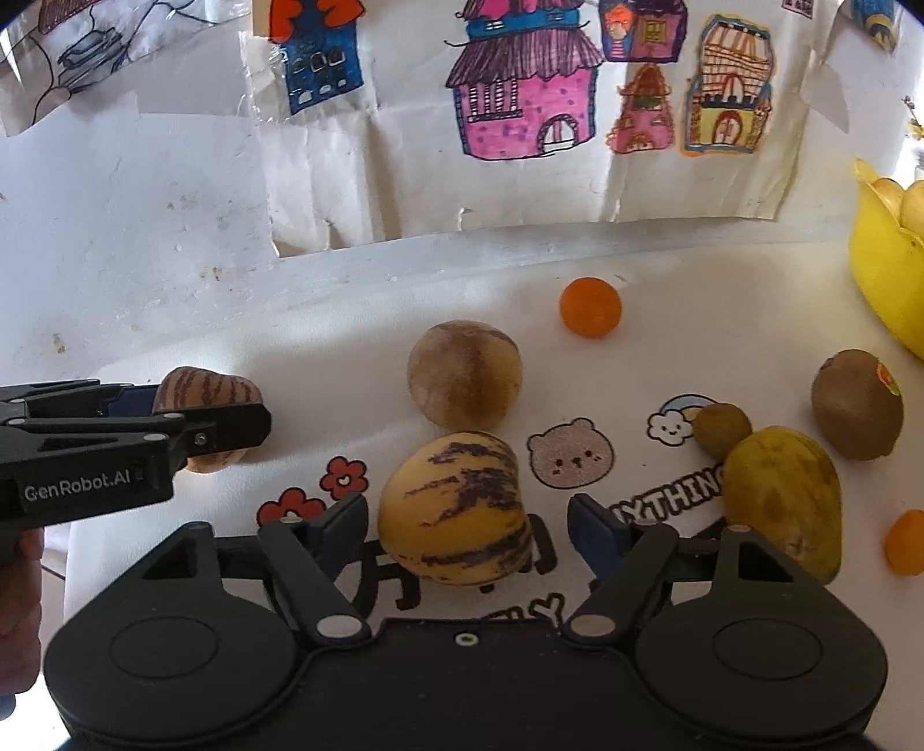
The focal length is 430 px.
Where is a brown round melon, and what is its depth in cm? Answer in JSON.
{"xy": [465, 373], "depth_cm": 16.7}
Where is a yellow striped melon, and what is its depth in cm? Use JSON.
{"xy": [457, 512], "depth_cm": 12.2}
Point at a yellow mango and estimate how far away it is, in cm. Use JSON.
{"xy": [780, 497], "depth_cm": 12.0}
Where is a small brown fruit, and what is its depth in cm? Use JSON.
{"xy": [722, 429], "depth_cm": 16.8}
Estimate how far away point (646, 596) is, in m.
0.062
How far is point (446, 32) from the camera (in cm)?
14.3
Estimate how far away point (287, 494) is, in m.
0.175
